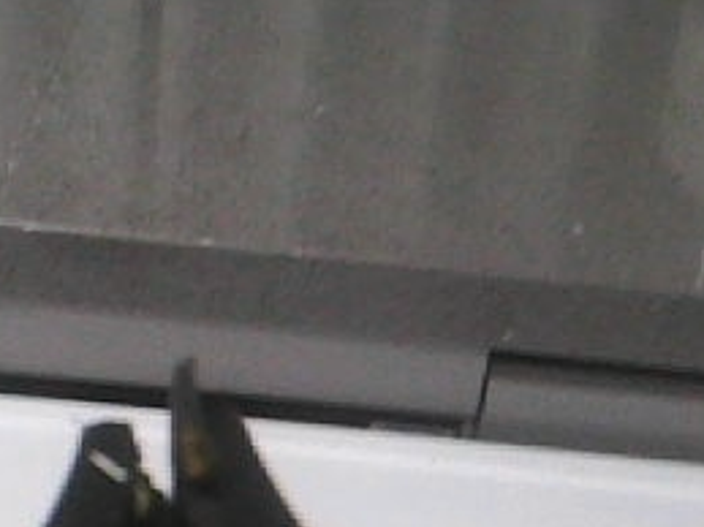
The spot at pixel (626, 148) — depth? I'd estimate 72.1 centimeters.
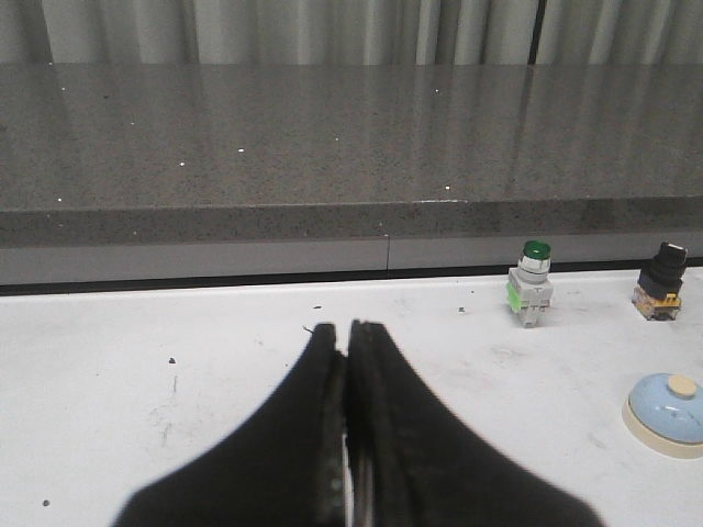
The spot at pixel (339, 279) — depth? I'd estimate 58.9 centimeters.
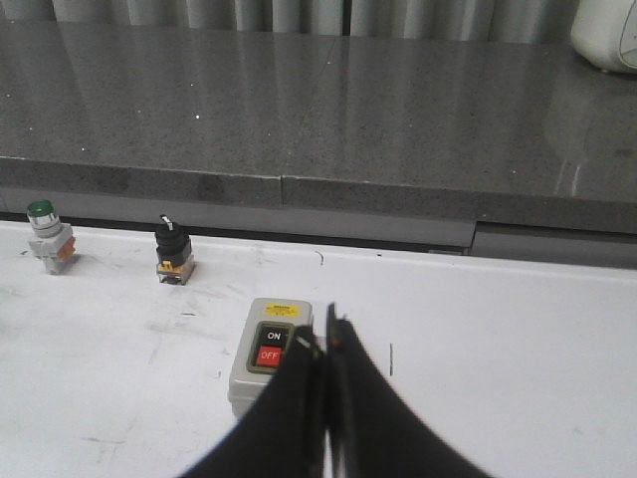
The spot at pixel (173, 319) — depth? I'd estimate 49.2 centimeters.
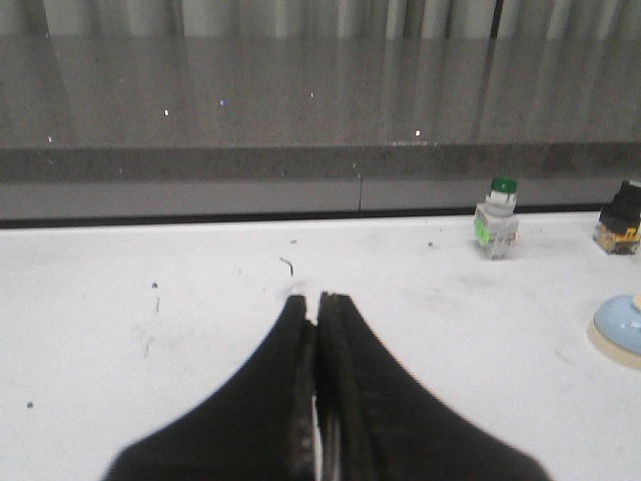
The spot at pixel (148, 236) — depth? I'd estimate 52.4 centimeters.
